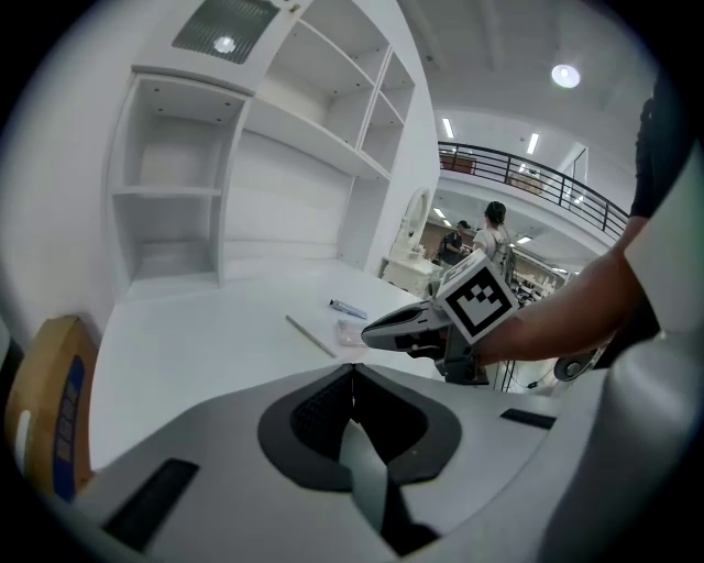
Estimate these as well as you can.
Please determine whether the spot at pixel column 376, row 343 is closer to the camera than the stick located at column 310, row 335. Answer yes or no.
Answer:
yes
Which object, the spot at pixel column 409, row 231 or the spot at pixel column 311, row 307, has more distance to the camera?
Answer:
The spot at pixel column 409, row 231, by depth.
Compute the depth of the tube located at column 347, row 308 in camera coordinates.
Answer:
Close to 474mm.
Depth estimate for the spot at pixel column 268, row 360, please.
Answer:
Approximately 256mm.
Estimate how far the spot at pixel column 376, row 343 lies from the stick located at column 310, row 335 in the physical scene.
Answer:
Somewhere around 172mm.
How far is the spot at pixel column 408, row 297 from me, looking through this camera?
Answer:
Maybe 750mm.
